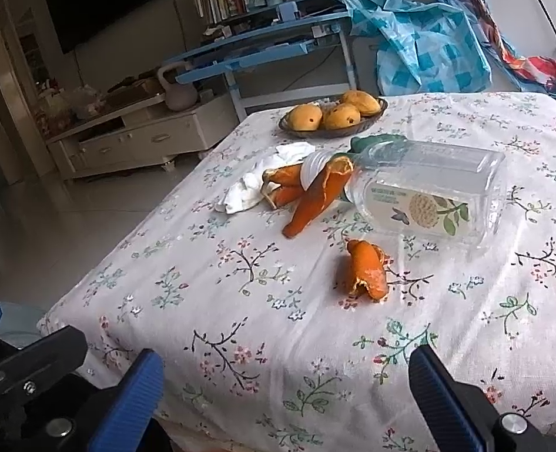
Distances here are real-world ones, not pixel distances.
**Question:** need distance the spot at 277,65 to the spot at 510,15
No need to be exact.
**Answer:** I get 108 centimeters.

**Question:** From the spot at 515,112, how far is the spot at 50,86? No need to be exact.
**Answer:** Around 328 centimeters, point to point.

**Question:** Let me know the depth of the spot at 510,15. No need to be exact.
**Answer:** I'd say 90 centimeters.

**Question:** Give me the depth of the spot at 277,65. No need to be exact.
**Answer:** I'd say 163 centimeters.

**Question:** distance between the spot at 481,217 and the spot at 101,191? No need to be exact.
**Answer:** It's about 224 centimeters.

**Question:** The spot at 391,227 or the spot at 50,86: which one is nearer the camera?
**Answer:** That's the spot at 391,227.

